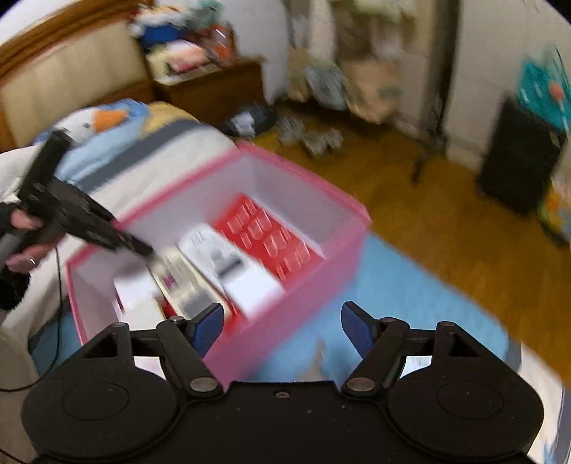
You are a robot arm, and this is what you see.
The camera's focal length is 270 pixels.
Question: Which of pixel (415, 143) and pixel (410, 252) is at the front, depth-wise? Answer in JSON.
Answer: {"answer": "pixel (410, 252)"}

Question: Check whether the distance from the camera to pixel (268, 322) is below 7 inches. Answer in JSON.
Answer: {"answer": false}

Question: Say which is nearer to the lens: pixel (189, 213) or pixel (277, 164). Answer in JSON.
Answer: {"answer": "pixel (277, 164)"}

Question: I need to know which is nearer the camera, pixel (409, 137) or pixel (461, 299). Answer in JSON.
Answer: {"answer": "pixel (461, 299)"}

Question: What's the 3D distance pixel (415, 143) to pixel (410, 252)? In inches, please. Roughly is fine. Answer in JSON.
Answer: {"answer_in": 33}

